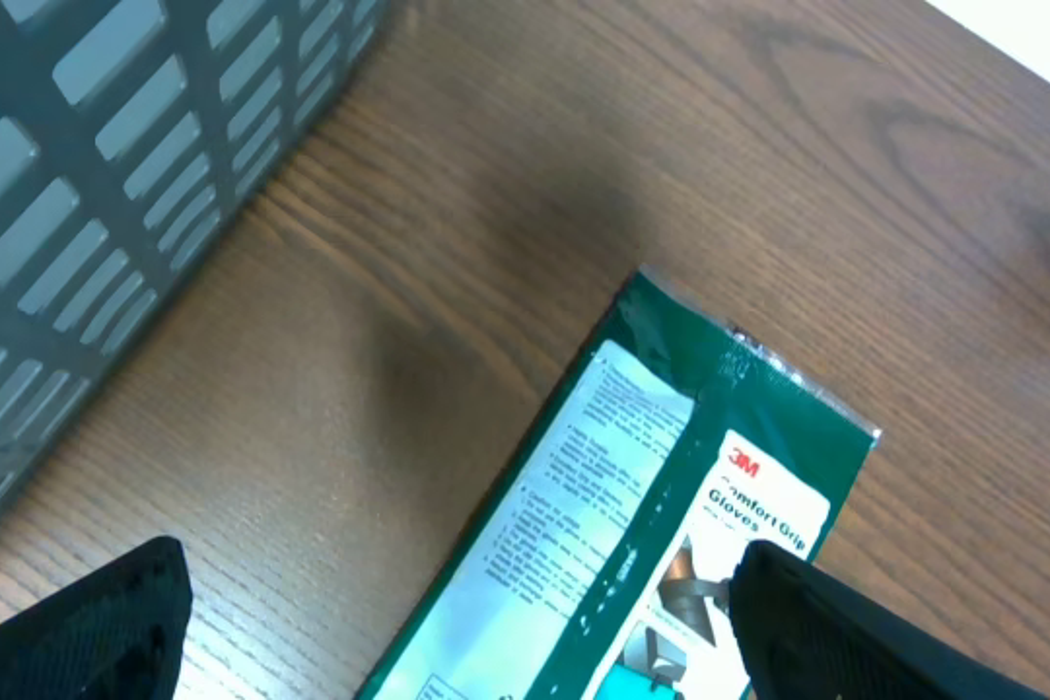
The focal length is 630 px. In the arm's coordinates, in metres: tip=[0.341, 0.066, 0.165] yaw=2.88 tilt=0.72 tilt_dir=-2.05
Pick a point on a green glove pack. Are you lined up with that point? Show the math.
Green glove pack: pixel (693, 454)
Where the gripper would land if lowered straight down: (373, 533)
Offset right in the picture ≈ 0.139 m
Offset up in the picture ≈ 0.034 m
Picture right, in the arm's axes = (cos(yaw), sin(yaw)) = (cos(2.88), sin(2.88)) = (-0.966, 0.259)
Picture up, in the arm's axes = (-sin(yaw), cos(yaw)) = (-0.259, -0.966)
Move = offset right * picture right + offset up * picture up = 0.139 * (-0.966, 0.259) + 0.034 * (-0.259, -0.966) = (-0.143, 0.003) m
Goal = tip + move = (0.341, 0.066) + (-0.143, 0.003) = (0.198, 0.069) m
Distance to move = sqrt((-0.143)^2 + 0.003^2) = 0.143 m
Lined up (within 0.02 m)? 0.143 >= 0.02, so no
